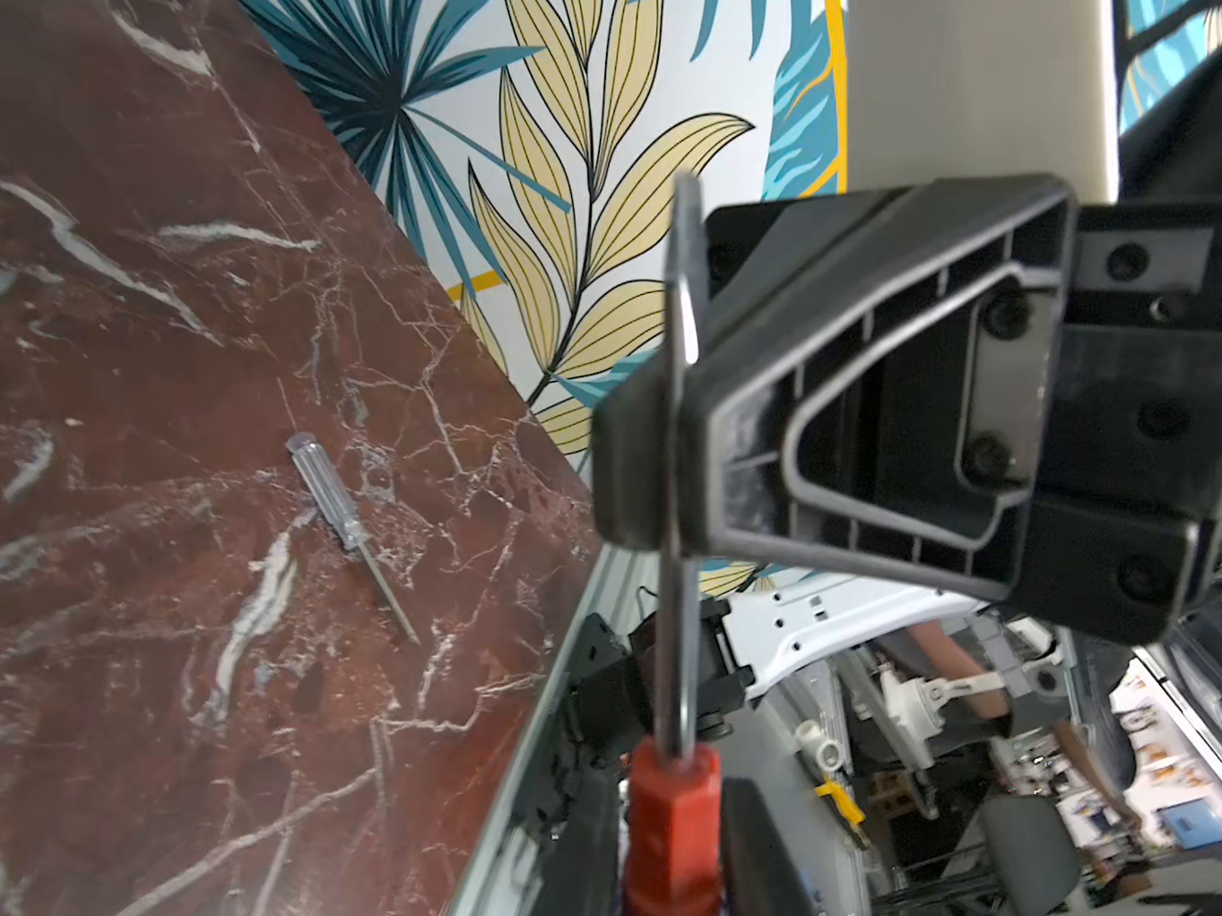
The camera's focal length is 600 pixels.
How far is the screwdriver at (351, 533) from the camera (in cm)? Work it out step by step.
Real size ≈ 13.8 cm
Endpoints: (297, 434), (407, 636)
Apparent size = √((407 − 297)² + (636 − 434)²) = 230 px
Depth = focal length × real size / apparent size = 600 × 13.8 / 230 = 36.0 cm
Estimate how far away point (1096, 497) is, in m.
0.104
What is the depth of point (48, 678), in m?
0.238
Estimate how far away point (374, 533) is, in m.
0.404
